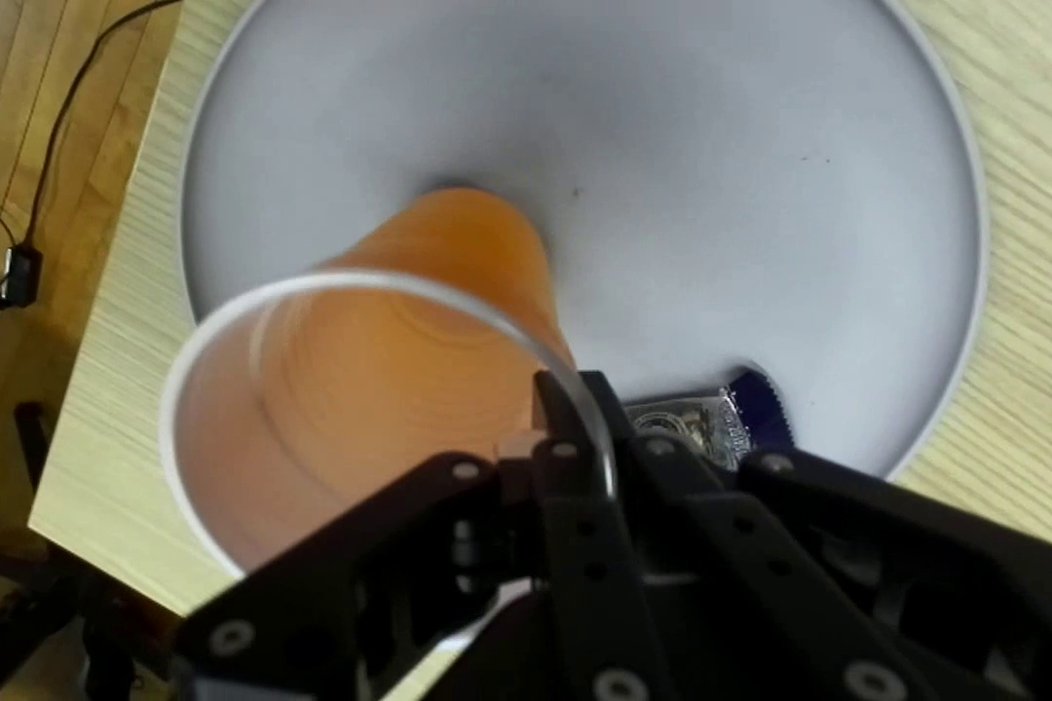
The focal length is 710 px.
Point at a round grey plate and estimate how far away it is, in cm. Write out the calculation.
Location: (724, 139)
Endpoints: (208, 82), (986, 262)
Size in pixels = √((986 − 208)² + (262 − 82)²) = 799 px
True size ≈ 24.7 cm
Distance = focal length × true size / size in pixels = 710 × 24.7 / 799 = 21.9 cm
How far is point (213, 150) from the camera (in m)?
0.25
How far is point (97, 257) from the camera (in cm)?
120.6
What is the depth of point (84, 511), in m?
0.37
